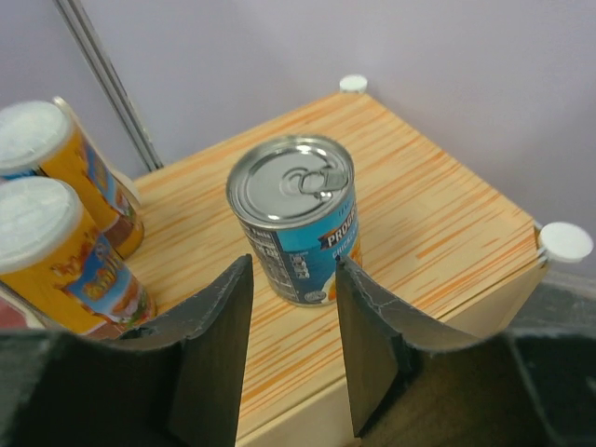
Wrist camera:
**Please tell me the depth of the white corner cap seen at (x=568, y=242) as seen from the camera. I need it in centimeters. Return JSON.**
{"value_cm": 28.3}

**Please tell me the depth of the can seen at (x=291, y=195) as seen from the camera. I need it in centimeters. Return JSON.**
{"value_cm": 23.2}

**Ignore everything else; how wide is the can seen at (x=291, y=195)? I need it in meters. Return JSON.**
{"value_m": 0.079}

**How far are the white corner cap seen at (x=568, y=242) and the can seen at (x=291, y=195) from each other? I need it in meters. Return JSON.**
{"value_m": 0.226}

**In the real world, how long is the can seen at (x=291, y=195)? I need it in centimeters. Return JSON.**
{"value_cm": 13.0}

